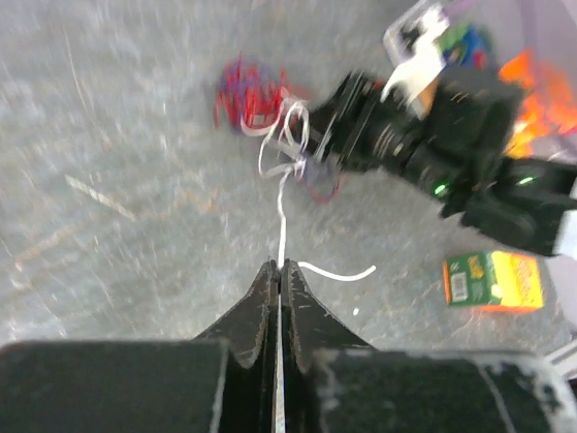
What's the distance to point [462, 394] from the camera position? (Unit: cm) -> 3.1 centimetres
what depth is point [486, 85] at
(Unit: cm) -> 31.1 centimetres
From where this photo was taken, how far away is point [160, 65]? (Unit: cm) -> 44.4 centimetres
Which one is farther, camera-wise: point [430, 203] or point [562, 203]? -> Point [430, 203]
